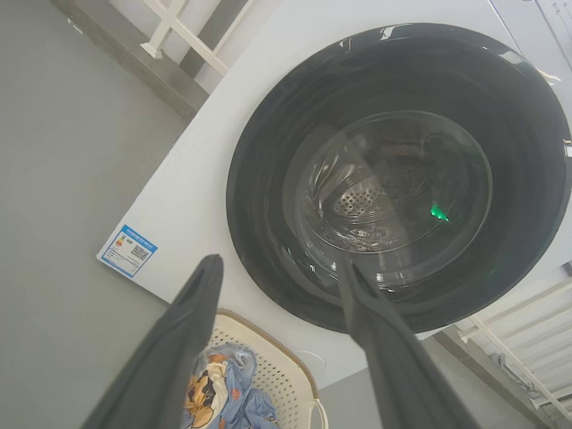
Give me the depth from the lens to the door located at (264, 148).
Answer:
I'd estimate 39.1 centimeters.
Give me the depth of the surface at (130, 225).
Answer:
I'd estimate 50.1 centimeters.
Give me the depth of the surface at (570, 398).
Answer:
I'd estimate 190.9 centimeters.
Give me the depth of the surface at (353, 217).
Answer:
I'd estimate 51.1 centimeters.
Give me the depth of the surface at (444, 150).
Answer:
I'd estimate 42.1 centimeters.
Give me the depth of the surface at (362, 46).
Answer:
I'd estimate 32.8 centimeters.
